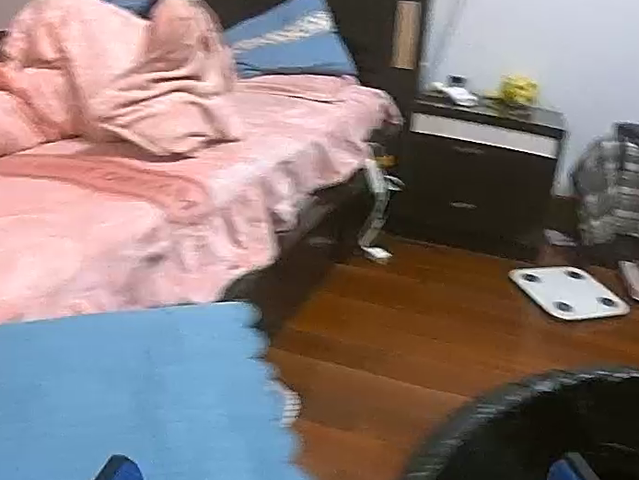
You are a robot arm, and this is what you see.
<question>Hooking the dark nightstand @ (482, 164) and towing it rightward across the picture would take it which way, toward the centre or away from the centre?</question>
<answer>Away from the centre.</answer>
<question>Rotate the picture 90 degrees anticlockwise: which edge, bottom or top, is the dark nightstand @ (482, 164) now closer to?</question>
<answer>Top.</answer>
